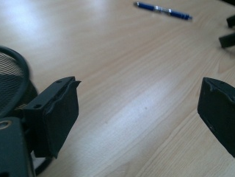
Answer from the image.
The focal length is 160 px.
[INFO] measured depth of the spot at (199, 49): 29.8 cm
[INFO] camera range to the spot at (109, 65): 26.3 cm
[INFO] straight-line distance the spot at (151, 118) to the spot at (123, 105): 4.1 cm
